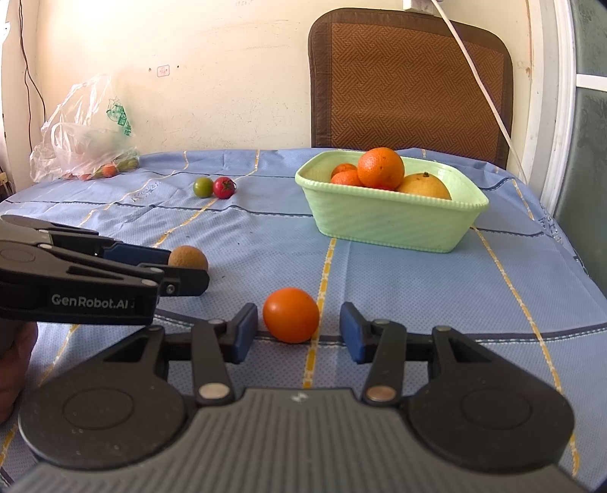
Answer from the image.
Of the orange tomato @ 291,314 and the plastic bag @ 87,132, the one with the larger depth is the plastic bag.
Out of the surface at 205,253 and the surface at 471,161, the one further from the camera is the surface at 471,161.
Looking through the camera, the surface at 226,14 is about 39 cm away.
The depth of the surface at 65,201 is 37 cm.
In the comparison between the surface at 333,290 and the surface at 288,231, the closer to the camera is the surface at 333,290.
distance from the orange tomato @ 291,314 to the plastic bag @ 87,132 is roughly 62 cm
